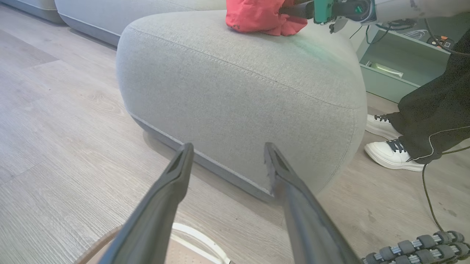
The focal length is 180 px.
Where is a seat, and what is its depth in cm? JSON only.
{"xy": [238, 92], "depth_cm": 30.7}
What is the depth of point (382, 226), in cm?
51.0
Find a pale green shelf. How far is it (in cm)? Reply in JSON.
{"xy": [396, 69], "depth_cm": 136.8}
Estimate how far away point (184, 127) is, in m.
0.402
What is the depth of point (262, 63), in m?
0.305
